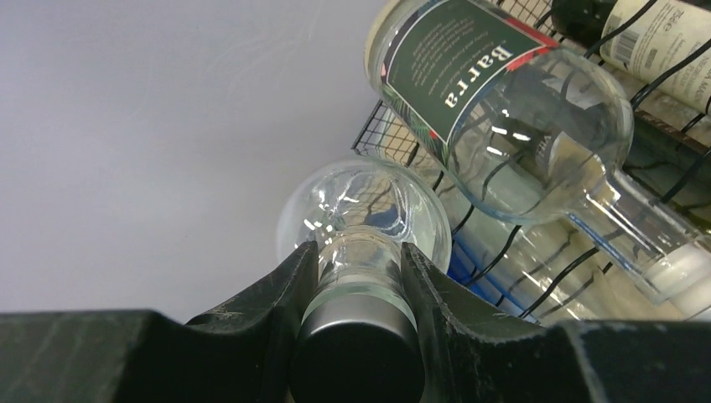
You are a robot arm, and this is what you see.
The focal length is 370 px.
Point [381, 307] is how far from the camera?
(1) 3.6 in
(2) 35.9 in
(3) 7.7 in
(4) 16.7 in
(1)
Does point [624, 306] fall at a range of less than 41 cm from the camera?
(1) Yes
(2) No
(1)
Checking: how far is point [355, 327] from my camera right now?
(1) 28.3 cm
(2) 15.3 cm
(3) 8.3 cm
(3)
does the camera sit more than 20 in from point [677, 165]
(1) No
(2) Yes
(1)
